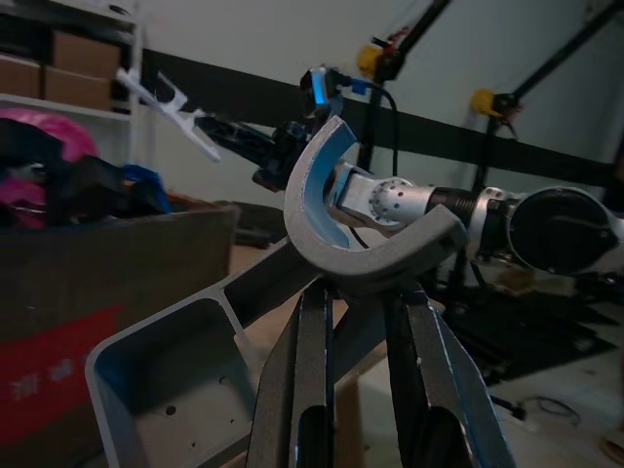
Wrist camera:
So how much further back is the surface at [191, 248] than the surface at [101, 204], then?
Approximately 0.073 metres
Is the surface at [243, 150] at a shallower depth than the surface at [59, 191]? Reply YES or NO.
NO
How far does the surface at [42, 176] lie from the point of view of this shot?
Approximately 0.221 metres
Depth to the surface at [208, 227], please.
Approximately 0.327 metres
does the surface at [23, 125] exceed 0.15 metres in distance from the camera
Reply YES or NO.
YES
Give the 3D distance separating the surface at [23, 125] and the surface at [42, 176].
Approximately 0.028 metres
